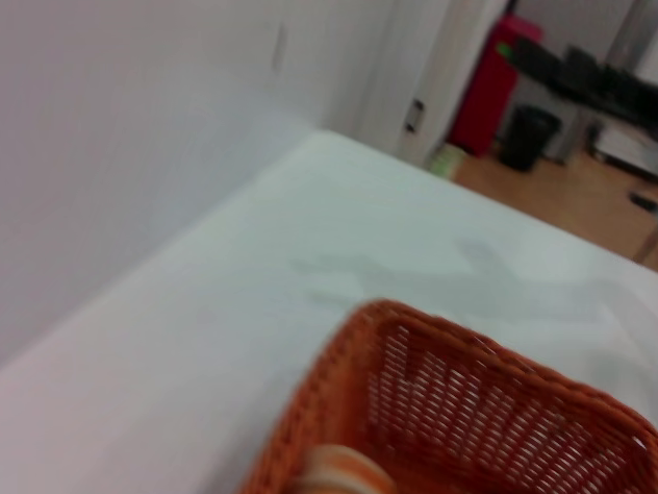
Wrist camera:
Please identify which of the spot at pixel (551, 447) and the dark bin at (528, 139) is nearest the camera. Answer: Weighing the spot at pixel (551, 447) against the dark bin at (528, 139) for camera distance, the nearer is the spot at pixel (551, 447).
Please identify which of the spot at pixel (639, 51) and the spot at pixel (317, 412) is nearest the camera. Answer: Weighing the spot at pixel (639, 51) against the spot at pixel (317, 412) for camera distance, the nearer is the spot at pixel (317, 412).
Please identify which of the spot at pixel (78, 338) and the spot at pixel (623, 29) is nearest the camera. Answer: Weighing the spot at pixel (78, 338) against the spot at pixel (623, 29) for camera distance, the nearer is the spot at pixel (78, 338).
What's the z-distance of the spot at pixel (489, 101) from the camera (m)? Answer: The picture puts the spot at pixel (489, 101) at a depth of 2.60 meters.
The spot at pixel (517, 95) and the dark bin at (528, 139): distance (m)? Answer: The Euclidean distance from the spot at pixel (517, 95) to the dark bin at (528, 139) measures 0.19 meters.
If you measured straight from the spot at pixel (623, 29) to the spot at pixel (551, 447) with a ruler, what would you get (m)? Answer: The distance of the spot at pixel (623, 29) from the spot at pixel (551, 447) is about 2.53 meters.
In this picture, how far from the camera is the spot at pixel (517, 95) (m)? Answer: In this image, the depth of the spot at pixel (517, 95) is roughly 2.71 meters.
Between the spot at pixel (317, 412) and the spot at pixel (489, 101), how far is it (m)? Answer: Between the spot at pixel (489, 101) and the spot at pixel (317, 412), the distance is 2.46 meters.
